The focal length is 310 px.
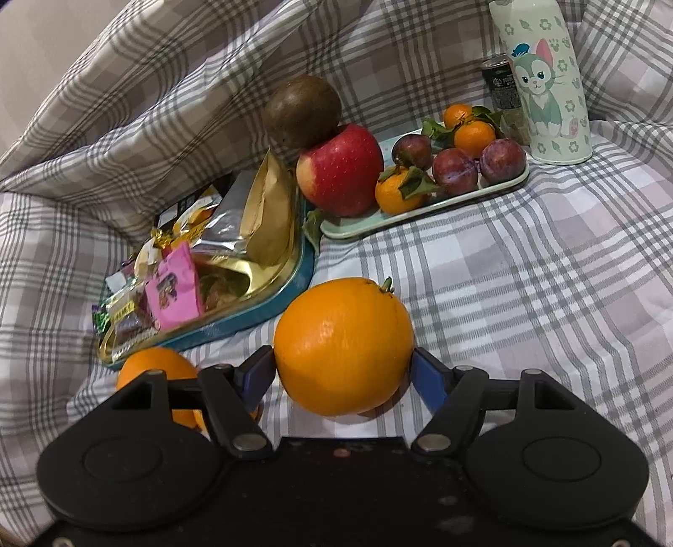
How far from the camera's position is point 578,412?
56 mm

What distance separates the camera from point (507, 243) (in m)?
0.190

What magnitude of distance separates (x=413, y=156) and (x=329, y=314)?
0.186 m

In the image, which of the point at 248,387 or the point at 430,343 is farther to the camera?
the point at 430,343

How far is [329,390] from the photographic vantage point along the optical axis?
0.117 metres

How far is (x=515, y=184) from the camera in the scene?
20.9 centimetres

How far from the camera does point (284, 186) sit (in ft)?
0.896

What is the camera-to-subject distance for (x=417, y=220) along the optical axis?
0.777 feet

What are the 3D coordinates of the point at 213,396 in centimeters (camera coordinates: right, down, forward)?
(-3.5, 3.2, 7.4)

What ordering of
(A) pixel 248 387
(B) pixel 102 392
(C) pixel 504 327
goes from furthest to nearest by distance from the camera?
1. (B) pixel 102 392
2. (C) pixel 504 327
3. (A) pixel 248 387

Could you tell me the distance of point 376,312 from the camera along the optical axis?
0.124m

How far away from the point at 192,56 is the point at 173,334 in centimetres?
29.4

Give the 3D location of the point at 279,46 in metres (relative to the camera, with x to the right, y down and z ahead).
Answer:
(-0.062, -0.223, 0.240)

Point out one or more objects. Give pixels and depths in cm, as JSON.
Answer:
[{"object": "brown fruit", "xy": [302, 109], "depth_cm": 21.0}, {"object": "dark can", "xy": [503, 90], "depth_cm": 23.7}, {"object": "cat-print bottle", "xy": [543, 79], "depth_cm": 17.1}, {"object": "large orange", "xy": [343, 349], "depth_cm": 11.6}, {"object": "red apple", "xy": [340, 171], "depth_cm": 23.1}, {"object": "pale green tray", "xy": [419, 210], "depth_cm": 23.0}]

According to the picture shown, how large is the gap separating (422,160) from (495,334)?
16.2 cm

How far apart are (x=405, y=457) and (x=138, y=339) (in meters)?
0.296

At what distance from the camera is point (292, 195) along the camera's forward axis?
0.280 metres
